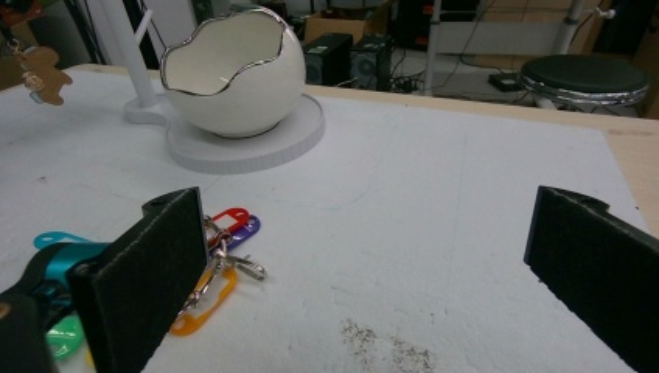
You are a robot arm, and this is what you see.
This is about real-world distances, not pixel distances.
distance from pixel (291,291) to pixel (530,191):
7.8 in
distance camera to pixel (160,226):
2.8 in
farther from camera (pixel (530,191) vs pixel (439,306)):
Pixel (530,191)
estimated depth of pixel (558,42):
60.3 in
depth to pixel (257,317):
7.5 in
